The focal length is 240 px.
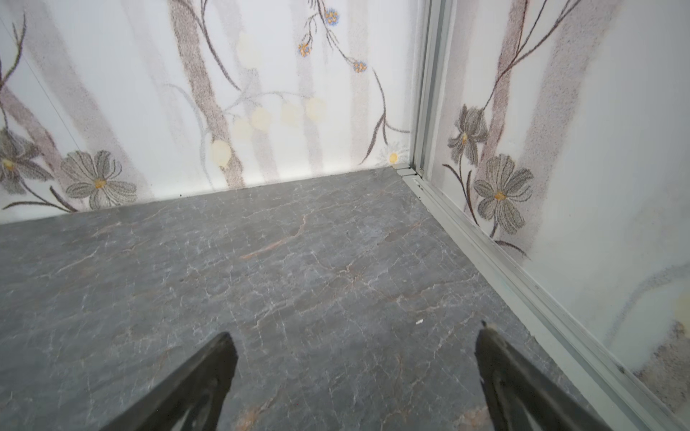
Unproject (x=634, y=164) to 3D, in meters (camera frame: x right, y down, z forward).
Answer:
(0.239, -0.034, 0.207)

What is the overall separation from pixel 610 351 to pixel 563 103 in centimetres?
24.1

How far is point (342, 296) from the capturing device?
10.13 inches

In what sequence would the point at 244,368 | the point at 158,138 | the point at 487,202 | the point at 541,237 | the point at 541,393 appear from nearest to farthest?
the point at 541,393 → the point at 244,368 → the point at 541,237 → the point at 487,202 → the point at 158,138

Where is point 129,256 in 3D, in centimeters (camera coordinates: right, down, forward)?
(-28.7, 5.9, 31.0)

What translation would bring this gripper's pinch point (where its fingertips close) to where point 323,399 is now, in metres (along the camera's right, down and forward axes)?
(-0.022, 0.087, 0.091)

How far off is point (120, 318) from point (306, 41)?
427mm

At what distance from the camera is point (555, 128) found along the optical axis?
10.45 inches

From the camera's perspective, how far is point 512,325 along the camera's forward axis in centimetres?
22.6

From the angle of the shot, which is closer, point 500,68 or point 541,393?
point 541,393

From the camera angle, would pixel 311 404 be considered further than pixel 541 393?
Yes

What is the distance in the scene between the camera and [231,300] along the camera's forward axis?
256 mm

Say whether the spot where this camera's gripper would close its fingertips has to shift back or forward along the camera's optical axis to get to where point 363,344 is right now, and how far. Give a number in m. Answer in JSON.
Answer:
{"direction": "forward", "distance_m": 0.123}

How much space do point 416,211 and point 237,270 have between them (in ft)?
0.843

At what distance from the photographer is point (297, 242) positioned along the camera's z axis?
325 millimetres

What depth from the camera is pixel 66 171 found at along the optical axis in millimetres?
405

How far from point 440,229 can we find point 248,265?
0.256 meters

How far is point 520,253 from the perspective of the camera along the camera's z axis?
0.332 meters

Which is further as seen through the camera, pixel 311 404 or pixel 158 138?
pixel 158 138

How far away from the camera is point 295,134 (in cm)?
47.1

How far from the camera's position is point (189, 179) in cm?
45.8

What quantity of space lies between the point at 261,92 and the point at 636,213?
499mm

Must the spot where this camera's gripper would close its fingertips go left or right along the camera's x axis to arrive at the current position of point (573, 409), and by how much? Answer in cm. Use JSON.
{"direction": "right", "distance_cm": 5.5}

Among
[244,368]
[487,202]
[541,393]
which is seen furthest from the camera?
[487,202]

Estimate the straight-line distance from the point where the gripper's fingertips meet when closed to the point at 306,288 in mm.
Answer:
182

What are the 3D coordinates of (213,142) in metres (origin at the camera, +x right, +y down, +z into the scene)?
(-0.255, -0.111, 0.440)

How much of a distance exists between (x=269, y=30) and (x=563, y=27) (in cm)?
38.6
